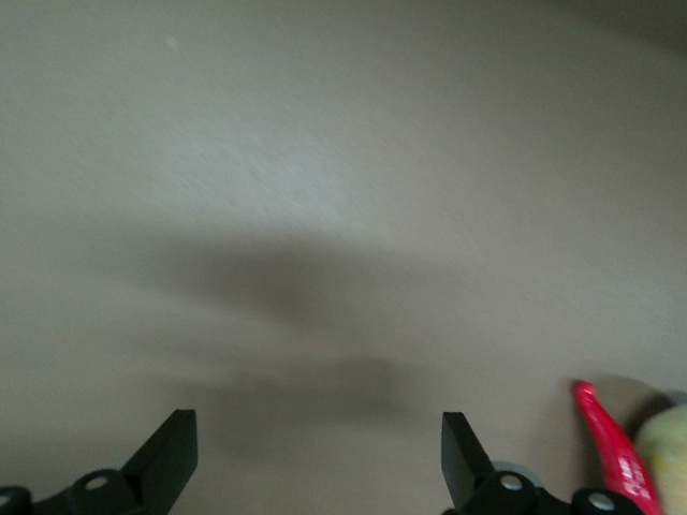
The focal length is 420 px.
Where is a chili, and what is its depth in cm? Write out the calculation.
Location: (612, 440)
Endpoints: (599, 458), (632, 441)
Size in the image = sqrt((632 - 599)**2 + (458 - 441)**2) = 37 px
True size ~ 1.8 cm
Distance from the camera = focal length * true size / size in the image = 420 * 1.8 / 37 = 20.4 cm
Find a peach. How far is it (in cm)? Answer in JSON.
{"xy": [666, 450], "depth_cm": 21.2}
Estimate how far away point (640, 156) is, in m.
0.234
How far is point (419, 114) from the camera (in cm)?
21.6
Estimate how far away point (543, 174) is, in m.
0.227
